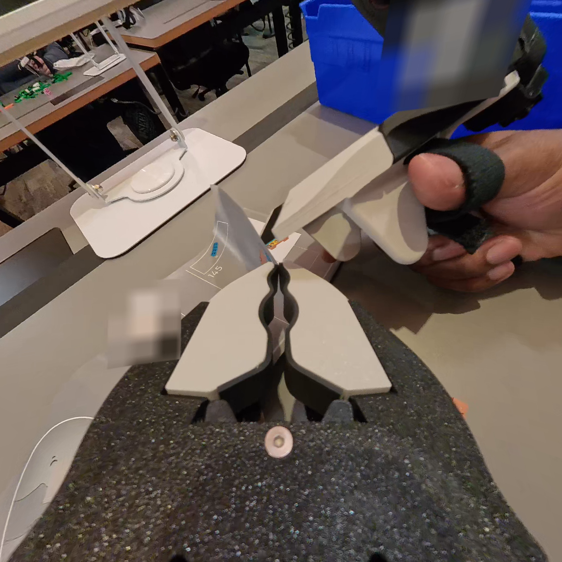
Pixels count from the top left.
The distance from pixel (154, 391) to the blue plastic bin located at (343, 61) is 0.37 m.
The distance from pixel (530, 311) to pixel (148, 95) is 3.51 m.
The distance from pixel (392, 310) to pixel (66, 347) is 0.29 m.
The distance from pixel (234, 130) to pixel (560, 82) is 0.34 m.
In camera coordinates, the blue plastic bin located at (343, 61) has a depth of 0.27 m.
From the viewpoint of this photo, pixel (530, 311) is 0.16 m away.
